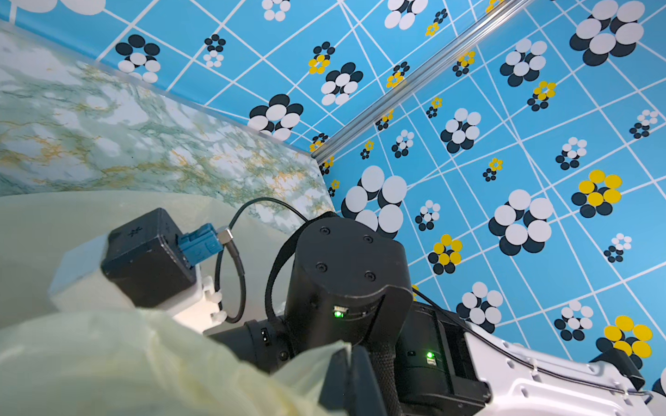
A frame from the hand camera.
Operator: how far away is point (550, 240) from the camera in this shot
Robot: About 68.7 cm.
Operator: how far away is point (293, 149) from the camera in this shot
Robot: About 95.9 cm.
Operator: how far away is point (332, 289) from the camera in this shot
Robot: About 16.1 cm.
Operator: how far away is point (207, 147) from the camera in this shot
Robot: About 62.2 cm.
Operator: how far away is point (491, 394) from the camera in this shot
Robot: About 21.0 cm.
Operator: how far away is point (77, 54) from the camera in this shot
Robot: About 49.5 cm.
